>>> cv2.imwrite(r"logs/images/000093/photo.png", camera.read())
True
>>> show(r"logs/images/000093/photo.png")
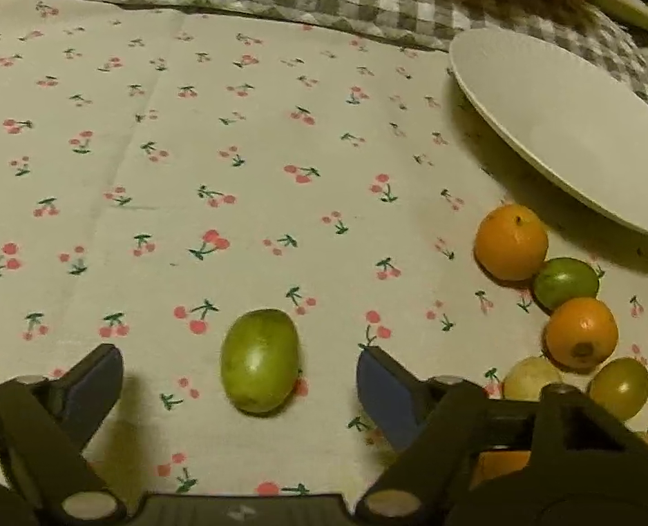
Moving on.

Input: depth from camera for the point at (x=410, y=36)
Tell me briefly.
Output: The camera is 35.1 centimetres from the point at (x=410, y=36).
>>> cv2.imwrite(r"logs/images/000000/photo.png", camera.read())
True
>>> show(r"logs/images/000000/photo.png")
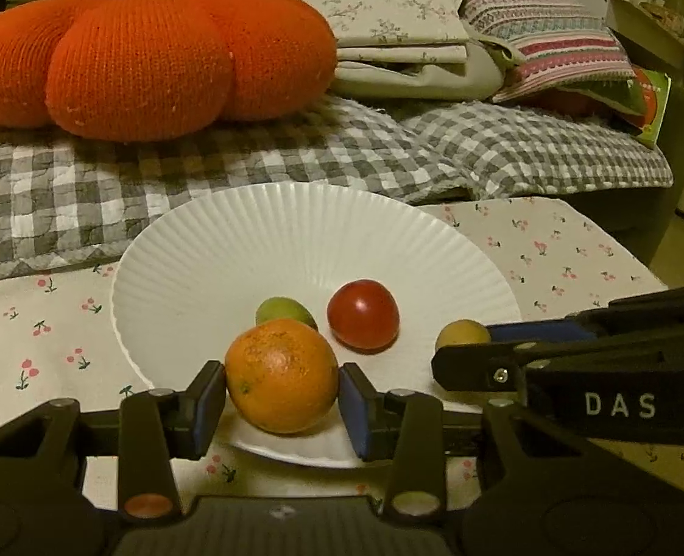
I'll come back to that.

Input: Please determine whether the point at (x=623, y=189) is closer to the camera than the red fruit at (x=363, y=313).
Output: Nope
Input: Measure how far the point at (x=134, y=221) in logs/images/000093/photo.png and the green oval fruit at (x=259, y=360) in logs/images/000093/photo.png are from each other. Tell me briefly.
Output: 8.9 centimetres
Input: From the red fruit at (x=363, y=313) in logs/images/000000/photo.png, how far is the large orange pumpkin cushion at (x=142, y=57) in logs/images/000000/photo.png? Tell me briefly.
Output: I get 20.2 centimetres.
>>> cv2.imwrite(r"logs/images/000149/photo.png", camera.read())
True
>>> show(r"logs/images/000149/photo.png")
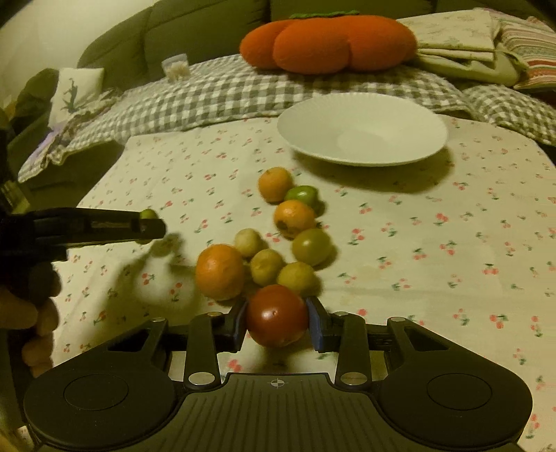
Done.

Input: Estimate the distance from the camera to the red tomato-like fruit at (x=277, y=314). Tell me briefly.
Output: It's about 11.8 centimetres away.
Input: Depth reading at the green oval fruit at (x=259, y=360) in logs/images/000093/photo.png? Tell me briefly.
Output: Around 16.2 centimetres.
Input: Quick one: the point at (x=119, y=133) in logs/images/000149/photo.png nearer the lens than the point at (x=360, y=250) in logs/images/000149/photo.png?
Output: Nope
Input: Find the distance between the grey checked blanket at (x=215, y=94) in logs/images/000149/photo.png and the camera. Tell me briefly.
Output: Depth: 41.4 centimetres.
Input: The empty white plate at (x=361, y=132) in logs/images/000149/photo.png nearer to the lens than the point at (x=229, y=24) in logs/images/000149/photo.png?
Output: Yep
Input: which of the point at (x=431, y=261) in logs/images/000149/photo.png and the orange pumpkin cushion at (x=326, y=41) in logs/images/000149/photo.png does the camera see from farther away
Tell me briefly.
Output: That's the orange pumpkin cushion at (x=326, y=41) in logs/images/000149/photo.png.
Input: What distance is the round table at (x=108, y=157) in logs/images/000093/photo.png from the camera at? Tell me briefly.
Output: It's 22.6 centimetres away.
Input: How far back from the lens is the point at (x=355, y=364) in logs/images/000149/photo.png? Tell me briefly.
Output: About 6.3 centimetres from the camera.
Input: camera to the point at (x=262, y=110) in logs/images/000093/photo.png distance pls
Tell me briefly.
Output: About 27.5 centimetres.
